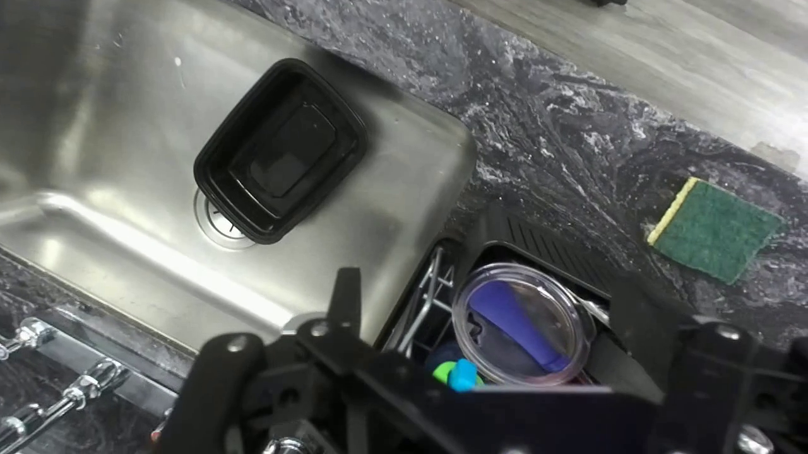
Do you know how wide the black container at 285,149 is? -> Roughly 157 mm.
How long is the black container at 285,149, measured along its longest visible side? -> Roughly 222 mm.
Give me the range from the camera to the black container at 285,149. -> Roughly 630 mm.
